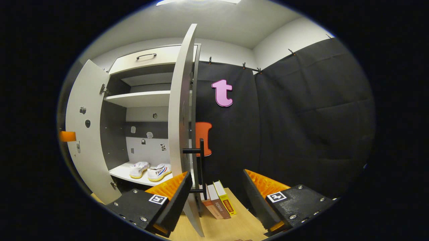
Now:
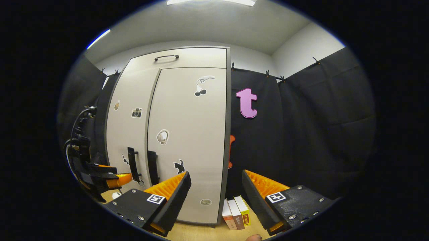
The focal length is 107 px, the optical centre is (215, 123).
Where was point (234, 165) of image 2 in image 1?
[213, 152]
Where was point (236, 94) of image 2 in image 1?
[212, 85]
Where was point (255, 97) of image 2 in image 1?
[230, 88]
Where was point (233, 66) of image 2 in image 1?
[210, 60]
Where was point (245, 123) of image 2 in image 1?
[221, 111]
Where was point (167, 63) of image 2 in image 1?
[146, 60]
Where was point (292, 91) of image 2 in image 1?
[267, 81]
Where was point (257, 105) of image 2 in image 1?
[232, 95]
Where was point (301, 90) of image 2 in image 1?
[276, 79]
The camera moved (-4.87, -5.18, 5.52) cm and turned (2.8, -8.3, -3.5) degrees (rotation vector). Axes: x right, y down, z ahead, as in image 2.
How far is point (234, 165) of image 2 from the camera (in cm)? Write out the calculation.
Match in image 1: (213, 152)
Lens distortion: too large to triangulate
Estimated depth ≈ 71.4 cm
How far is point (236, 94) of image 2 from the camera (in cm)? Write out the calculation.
Match in image 1: (212, 85)
Lens distortion: too large to triangulate
Estimated depth ≈ 78.8 cm
